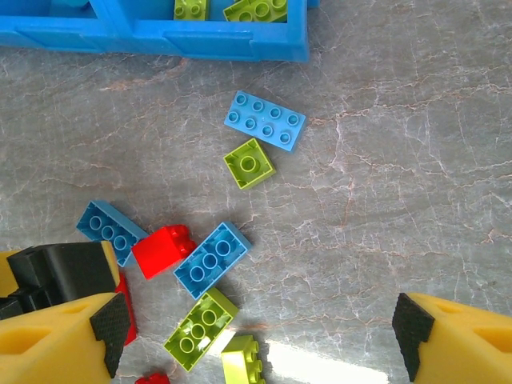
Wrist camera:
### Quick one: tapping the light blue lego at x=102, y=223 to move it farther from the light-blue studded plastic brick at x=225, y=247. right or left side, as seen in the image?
Right

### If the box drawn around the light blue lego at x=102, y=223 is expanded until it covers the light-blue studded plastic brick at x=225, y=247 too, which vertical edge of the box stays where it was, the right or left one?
Left

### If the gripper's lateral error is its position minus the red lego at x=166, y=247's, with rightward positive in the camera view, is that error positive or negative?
Positive

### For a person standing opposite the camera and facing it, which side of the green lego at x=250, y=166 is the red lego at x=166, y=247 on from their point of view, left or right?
Right

